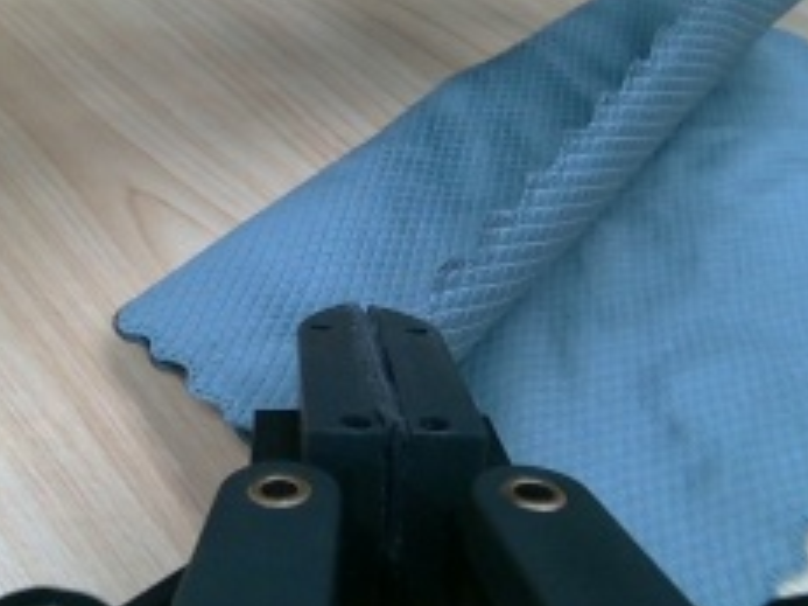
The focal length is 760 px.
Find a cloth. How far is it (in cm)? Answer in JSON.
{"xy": [680, 218], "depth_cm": 20.3}
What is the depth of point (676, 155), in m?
0.219
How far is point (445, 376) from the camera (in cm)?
8.9
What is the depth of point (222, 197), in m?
0.204
